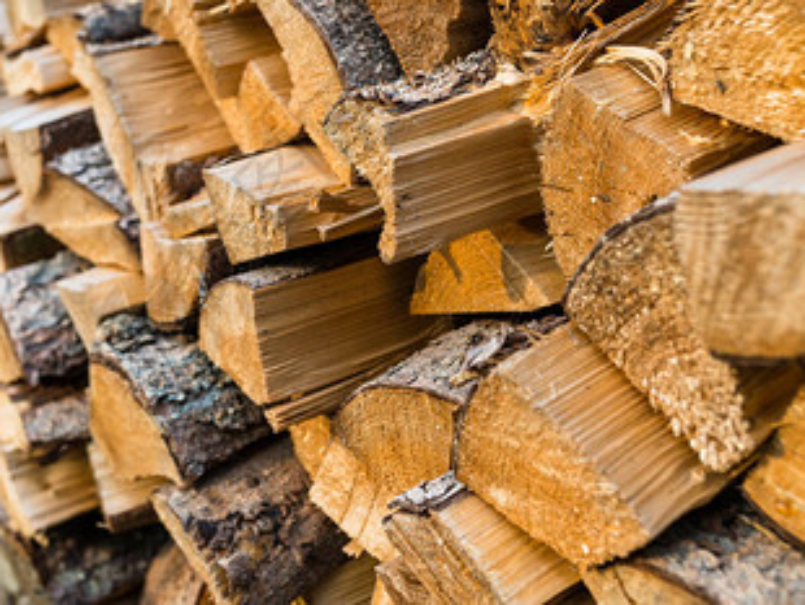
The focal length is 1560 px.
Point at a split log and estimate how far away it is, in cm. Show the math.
Location: (577, 453)
Edge pixels: (479, 388), (676, 518)
Size in pixels = sqrt((676 - 479)^2 + (518 - 388)^2) = 236 px
Actual size ≈ 13.0 cm
Depth = focal length * actual size / size in pixels = 1560 * 13.0 / 236 = 85.9 cm
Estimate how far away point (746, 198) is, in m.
0.733
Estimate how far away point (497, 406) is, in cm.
88.6
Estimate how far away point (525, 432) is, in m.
0.870
